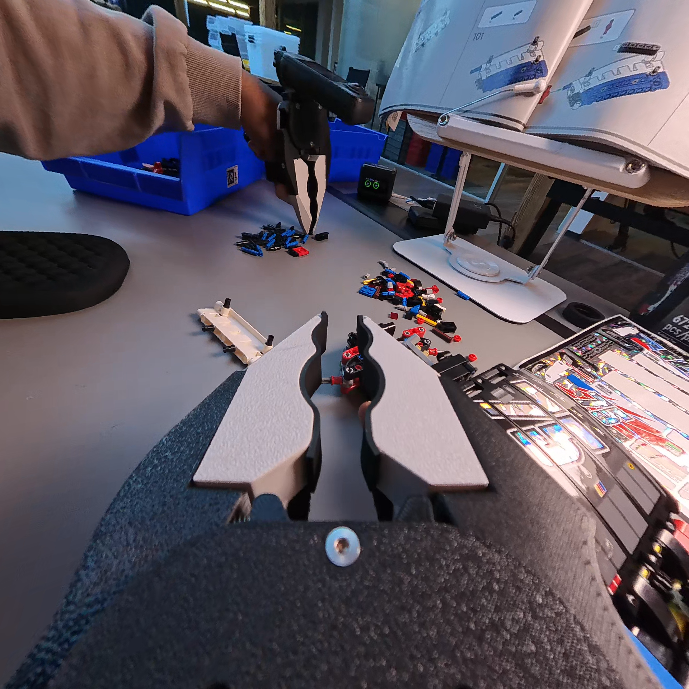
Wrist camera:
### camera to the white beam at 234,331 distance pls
9.9 in

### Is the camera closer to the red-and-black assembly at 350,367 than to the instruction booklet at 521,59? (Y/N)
Y

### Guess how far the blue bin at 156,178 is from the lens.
14.9 in

